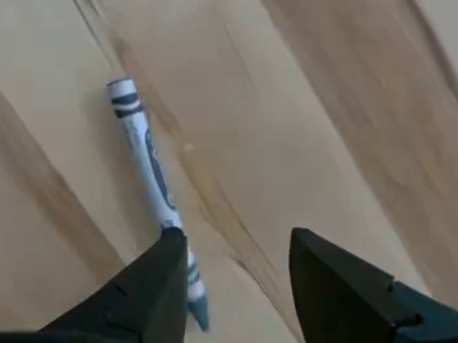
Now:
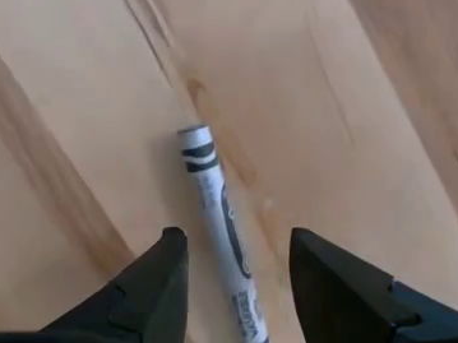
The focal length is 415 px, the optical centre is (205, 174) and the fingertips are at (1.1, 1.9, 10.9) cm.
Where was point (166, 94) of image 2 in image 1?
[97, 55]
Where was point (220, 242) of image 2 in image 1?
[146, 178]
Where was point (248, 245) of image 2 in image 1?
[173, 183]
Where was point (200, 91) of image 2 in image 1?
[126, 50]
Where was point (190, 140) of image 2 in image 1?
[117, 90]
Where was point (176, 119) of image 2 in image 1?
[106, 75]
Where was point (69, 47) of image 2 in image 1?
[13, 19]
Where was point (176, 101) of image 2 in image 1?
[105, 60]
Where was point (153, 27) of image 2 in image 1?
[85, 1]
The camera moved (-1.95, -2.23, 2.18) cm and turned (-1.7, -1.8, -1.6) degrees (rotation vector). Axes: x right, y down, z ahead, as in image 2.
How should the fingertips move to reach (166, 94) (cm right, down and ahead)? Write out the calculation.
Match in image 1: (97, 55)
Lens distortion: small
With the camera's turn undone = (97, 55) rotated by (1.7, 1.8, 1.6) degrees = (113, 40)
Parallax in y = 40 - 94 = -54 px
Pixels from centre = 40 - 174 = -134 px
Depth = (focal length · move down - pixels from centre · move ahead) / parallax = (415 · (-2.23) - (-134) · 2.18) / (-54) = (-925.45 - (-292.12)) / (-54) = -633.33 / (-54) = 11.7 cm
Right of the camera = (x - centre x) · depth / focal length = (166 - 205) · 11.7 / 415 = -1.1 cm
Down from the camera = (y - centre y) · depth / focal length = (94 - 174) · 11.7 / 415 = -2.3 cm
Offset = (right, down, depth) - fingertips = (-1.1, -2.3, 11.7) - (1.1, 1.9, 10.9) = (-2.2, -4.2, 0.8) cm
Would the fingertips close on that exact spot? no
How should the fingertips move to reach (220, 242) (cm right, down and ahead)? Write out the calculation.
Match in image 1: (146, 178)
Lens distortion: small
With the camera's turn undone = (146, 178) rotated by (1.7, 1.8, 1.6) degrees = (159, 164)
Parallax in y = 164 - 242 = -78 px
Pixels from centre = 164 - 174 = -10 px
Depth = (focal length · move down - pixels from centre · move ahead) / parallax = (415 · (-2.23) - (-10) · 2.18) / (-78) = (-925.45 - (-21.8)) / (-78) = -903.65 / (-78) = 11.6 cm
Right of the camera = (x - centre x) · depth / focal length = (220 - 205) · 11.6 / 415 = 0.4 cm
Down from the camera = (y - centre y) · depth / focal length = (242 - 174) · 11.6 / 415 = 1.9 cm
Offset = (right, down, depth) - fingertips = (0.4, 1.9, 11.6) - (1.1, 1.9, 10.9) = (-0.7, 0.0, 0.7) cm
Would the fingertips close on that exact spot? maybe
